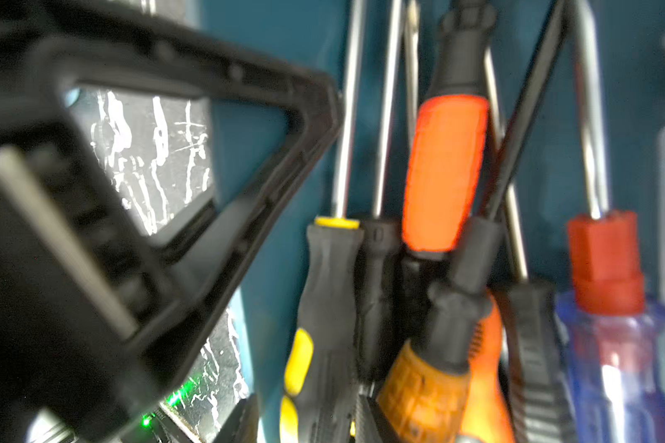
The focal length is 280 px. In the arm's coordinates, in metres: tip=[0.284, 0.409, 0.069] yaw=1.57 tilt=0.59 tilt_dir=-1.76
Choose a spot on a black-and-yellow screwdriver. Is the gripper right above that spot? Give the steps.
Black-and-yellow screwdriver: at (321, 345)
Where the gripper would land: (309, 411)
Gap right in the image: about 0.003 m
Gap up in the image: about 0.026 m
Image right, in the arm's axes = (cos(yaw), sin(yaw)) = (cos(1.57), sin(1.57)) = (0.001, 1.000)
Image up, in the arm's axes = (-sin(yaw), cos(yaw)) = (-1.000, 0.001)
Move = gap right * image right + gap up * image up = 0.003 * (0.001, 1.000) + 0.026 * (-1.000, 0.001) = (-0.026, 0.003) m
New position = tip + move = (0.284, 0.409) + (-0.026, 0.003) = (0.258, 0.412) m
Length of the move = sqrt((-0.026)^2 + 0.003^2) = 0.026 m
Lined up (within 0.02 m)? 0.026 >= 0.02, so no
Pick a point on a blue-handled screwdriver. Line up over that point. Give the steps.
Blue-handled screwdriver: at (611, 366)
Where the gripper would land: (309, 411)
Gap right in the image: about 0.072 m
Gap up in the image: about 0.029 m
Image right, in the arm's axes = (cos(yaw), sin(yaw)) = (cos(1.57), sin(1.57)) = (0.001, 1.000)
Image up, in the arm's axes = (-sin(yaw), cos(yaw)) = (-1.000, 0.001)
Move = gap right * image right + gap up * image up = 0.072 * (0.001, 1.000) + 0.029 * (-1.000, 0.001) = (-0.029, 0.072) m
New position = tip + move = (0.284, 0.409) + (-0.029, 0.072) = (0.255, 0.481) m
Length of the move = sqrt((-0.029)^2 + 0.072^2) = 0.078 m
Already lined up (within 0.02 m)? 0.078 >= 0.02, so no
